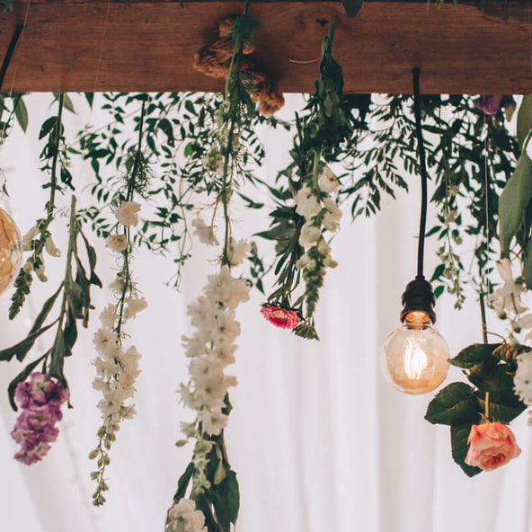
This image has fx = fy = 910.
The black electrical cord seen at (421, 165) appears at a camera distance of 113.8 cm.
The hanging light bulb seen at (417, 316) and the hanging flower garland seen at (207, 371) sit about 36.1 cm from each other.
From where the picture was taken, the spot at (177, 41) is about 123.2 cm away.
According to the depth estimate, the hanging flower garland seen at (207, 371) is 90.1 cm from the camera.
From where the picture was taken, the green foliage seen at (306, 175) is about 110.1 cm away.
